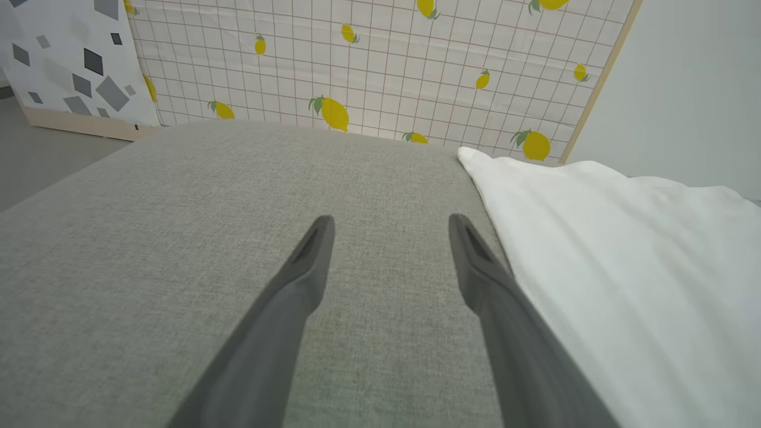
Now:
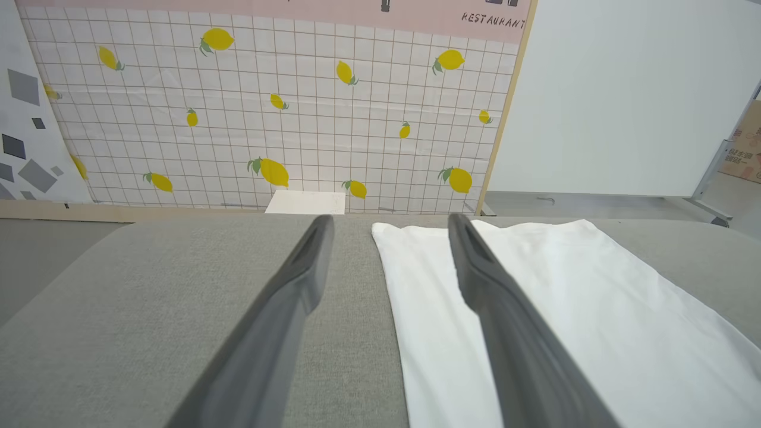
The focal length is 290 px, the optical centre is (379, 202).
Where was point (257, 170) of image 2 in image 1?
[317, 109]
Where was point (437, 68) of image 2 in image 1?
[535, 6]
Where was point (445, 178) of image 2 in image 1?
[518, 142]
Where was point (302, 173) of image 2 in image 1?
[363, 118]
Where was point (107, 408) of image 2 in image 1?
[139, 272]
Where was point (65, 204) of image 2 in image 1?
[135, 125]
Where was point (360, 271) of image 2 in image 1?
[447, 188]
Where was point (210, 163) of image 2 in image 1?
[272, 97]
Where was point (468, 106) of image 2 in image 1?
[563, 57]
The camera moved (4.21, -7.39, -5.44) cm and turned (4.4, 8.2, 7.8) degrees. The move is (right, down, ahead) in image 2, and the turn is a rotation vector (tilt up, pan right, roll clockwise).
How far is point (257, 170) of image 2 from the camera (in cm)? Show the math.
In image 1: (317, 109)
Lens distortion: small
Corrected for the turn = (317, 109) rotated by (-4.4, -8.2, -7.8) degrees = (263, 142)
Parallax in y = 142 − 170 = -28 px
Pixels from centre = 142 − 202 = -60 px
Depth = (focal length × move down − pixels from centre × move ahead) ÷ parallax = (290 × (-7.39) − (-60) × (-5.44)) ÷ (-28) = (-2143.1 − 326.4) ÷ (-28) = -2469.5 ÷ (-28) = 88.2 cm
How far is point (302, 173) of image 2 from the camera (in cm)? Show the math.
In image 1: (363, 118)
Lens distortion: small
Corrected for the turn = (363, 118) rotated by (-4.4, -8.2, -7.8) degrees = (312, 146)
Parallax in y = 146 − 173 = -27 px
Pixels from centre = 146 − 202 = -56 px
Depth = (focal length × move down − pixels from centre × move ahead) ÷ parallax = (290 × (-7.39) − (-56) × (-5.44)) ÷ (-27) = (-2143.1 − 304.64) ÷ (-27) = -2447.74 ÷ (-27) = 90.7 cm
